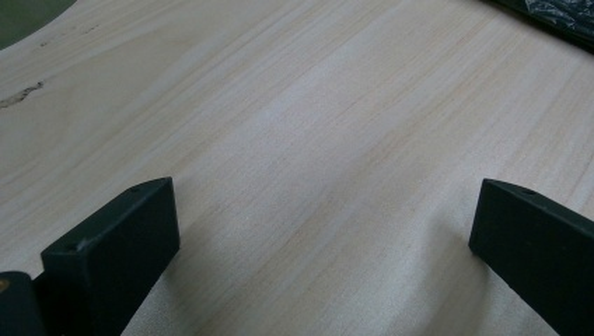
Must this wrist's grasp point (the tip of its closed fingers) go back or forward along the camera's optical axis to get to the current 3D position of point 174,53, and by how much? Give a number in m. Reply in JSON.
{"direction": "forward", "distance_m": 0.021}

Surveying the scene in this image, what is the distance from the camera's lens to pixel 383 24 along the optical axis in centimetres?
14.4

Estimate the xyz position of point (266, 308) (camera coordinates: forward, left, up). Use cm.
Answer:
(8.9, 0.9, -4.1)

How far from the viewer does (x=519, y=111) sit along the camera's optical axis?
0.397 ft

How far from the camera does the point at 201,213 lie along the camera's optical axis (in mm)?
101

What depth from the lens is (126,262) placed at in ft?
0.207

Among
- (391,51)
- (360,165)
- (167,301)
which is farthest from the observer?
(391,51)

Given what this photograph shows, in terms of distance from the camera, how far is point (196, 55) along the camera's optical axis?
0.134 m

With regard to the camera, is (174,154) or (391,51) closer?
(174,154)

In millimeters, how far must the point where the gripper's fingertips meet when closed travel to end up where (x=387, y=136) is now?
31

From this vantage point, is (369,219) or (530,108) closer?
(369,219)

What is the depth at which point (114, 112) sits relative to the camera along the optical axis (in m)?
0.120

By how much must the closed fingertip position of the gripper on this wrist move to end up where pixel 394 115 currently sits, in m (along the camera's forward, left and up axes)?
(0.006, -0.029, 0.028)

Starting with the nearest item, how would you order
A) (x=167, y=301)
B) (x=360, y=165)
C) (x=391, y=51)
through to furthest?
(x=167, y=301) < (x=360, y=165) < (x=391, y=51)

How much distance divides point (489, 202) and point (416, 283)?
3.2cm

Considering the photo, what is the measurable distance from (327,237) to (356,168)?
2.7 centimetres

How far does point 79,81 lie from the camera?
0.127 m

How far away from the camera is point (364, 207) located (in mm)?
103

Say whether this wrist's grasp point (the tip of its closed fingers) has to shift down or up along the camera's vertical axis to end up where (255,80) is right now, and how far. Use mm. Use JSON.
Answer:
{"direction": "up", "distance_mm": 44}

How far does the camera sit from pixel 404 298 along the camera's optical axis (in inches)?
3.54

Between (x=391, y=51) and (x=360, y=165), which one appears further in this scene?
(x=391, y=51)

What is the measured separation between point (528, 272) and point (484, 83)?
3.42 inches

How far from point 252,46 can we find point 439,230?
0.350 feet

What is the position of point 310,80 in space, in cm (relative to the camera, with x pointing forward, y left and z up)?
(12.8, -0.6, 3.7)

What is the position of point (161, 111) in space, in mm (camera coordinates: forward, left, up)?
(120, 54, 23)

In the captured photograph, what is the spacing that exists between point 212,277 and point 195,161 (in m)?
0.041

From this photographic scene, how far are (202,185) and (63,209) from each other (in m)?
0.047
